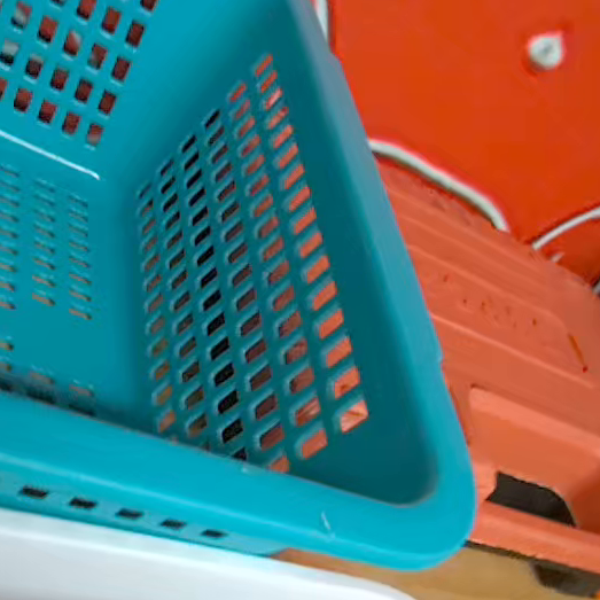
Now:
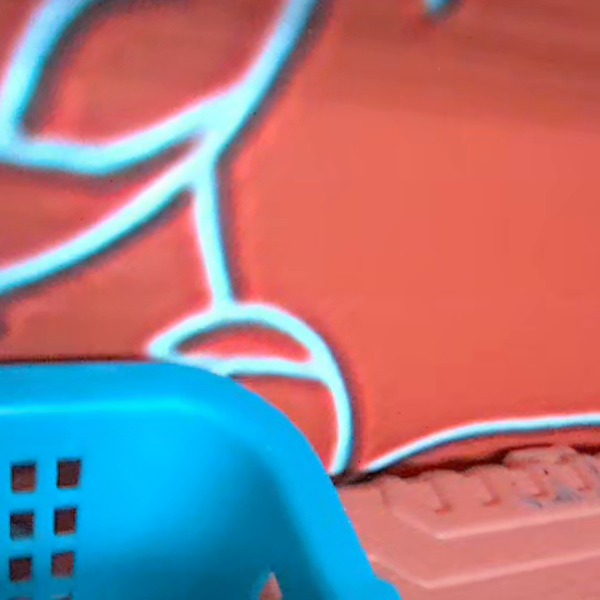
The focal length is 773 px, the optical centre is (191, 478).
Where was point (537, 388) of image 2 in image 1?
[441, 139]
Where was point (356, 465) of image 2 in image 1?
hidden
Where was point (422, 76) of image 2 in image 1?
out of view
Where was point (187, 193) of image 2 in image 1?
out of view
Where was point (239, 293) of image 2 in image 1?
out of view
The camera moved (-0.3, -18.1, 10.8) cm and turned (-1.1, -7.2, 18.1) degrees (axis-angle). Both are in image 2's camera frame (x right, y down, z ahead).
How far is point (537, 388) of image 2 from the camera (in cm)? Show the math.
Same point in image 1: (441, 139)
Lens distortion: small, but non-square pixels can throw off triangulation
Estimated depth ≈ 27.1 cm
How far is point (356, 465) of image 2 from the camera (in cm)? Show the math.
Same point in image 1: hidden, so can't triangulate
Estimated depth ≈ 26.7 cm
